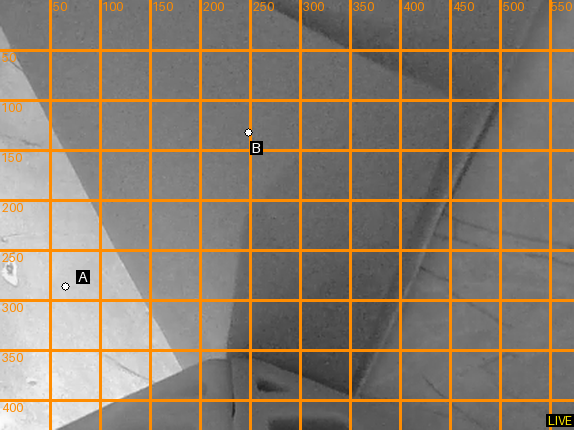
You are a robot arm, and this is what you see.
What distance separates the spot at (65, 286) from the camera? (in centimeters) 11.1
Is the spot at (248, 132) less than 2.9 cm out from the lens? Nope.
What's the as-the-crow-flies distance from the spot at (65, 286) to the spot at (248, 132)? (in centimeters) 6.4
